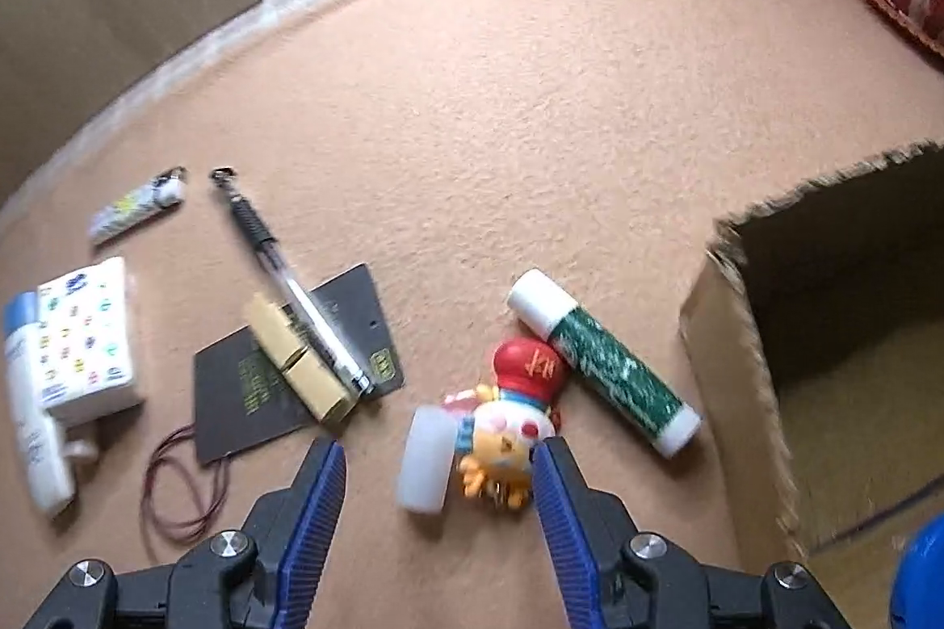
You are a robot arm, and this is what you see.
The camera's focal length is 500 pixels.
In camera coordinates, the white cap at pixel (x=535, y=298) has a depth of 15.0cm.
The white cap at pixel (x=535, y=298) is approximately 1.8cm in width.
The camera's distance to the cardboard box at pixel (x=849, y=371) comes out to 11.8cm.
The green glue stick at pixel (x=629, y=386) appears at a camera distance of 13.4cm.
